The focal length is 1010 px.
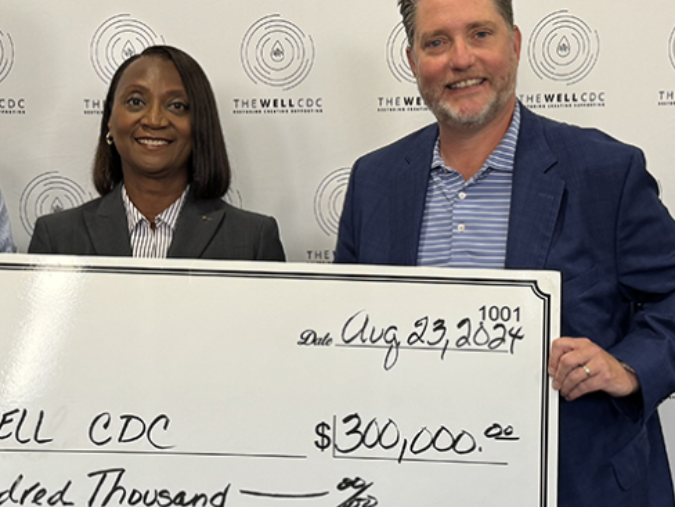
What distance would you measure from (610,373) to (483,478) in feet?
0.84

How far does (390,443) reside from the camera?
5.23ft

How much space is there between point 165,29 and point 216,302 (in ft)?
2.95

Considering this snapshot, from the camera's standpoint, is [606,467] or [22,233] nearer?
[606,467]

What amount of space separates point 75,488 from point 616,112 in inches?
60.0

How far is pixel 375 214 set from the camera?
5.80ft

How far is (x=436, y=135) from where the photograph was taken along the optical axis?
1.77m

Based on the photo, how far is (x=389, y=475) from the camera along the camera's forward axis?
159cm

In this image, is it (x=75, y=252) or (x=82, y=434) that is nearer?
(x=82, y=434)

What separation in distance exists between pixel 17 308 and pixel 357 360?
1.77 ft

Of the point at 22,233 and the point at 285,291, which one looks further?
the point at 22,233

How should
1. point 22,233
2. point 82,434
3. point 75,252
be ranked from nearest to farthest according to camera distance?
point 82,434 < point 75,252 < point 22,233

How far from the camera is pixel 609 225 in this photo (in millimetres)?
1664

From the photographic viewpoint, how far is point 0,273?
1532mm

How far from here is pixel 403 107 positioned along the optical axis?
2.34m

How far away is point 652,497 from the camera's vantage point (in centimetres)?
170

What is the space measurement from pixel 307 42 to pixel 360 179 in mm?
590

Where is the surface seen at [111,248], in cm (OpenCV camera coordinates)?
(-42, -1, 183)

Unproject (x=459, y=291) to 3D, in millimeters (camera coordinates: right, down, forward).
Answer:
(189, 59, 1592)

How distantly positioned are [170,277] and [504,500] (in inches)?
24.7

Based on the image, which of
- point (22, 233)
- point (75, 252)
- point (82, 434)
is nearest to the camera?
point (82, 434)

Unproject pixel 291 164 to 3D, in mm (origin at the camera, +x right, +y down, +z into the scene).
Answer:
(-110, -208, 2327)

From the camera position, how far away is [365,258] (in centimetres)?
176
